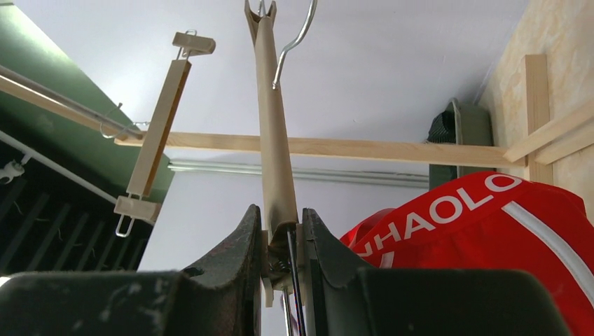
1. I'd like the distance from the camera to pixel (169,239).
1006 millimetres.
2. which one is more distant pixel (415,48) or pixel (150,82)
Pixel (150,82).
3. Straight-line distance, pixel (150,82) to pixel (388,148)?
653 millimetres.
